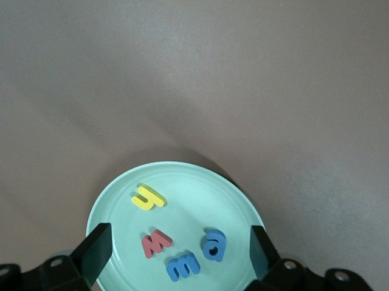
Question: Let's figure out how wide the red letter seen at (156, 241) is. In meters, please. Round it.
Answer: Close to 0.03 meters.

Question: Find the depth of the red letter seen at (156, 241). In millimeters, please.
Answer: Around 269 millimeters.

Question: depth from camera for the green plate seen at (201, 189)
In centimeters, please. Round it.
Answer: 26 centimeters, roughly.

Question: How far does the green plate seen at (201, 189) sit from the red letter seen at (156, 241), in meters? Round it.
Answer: Roughly 0.08 meters.

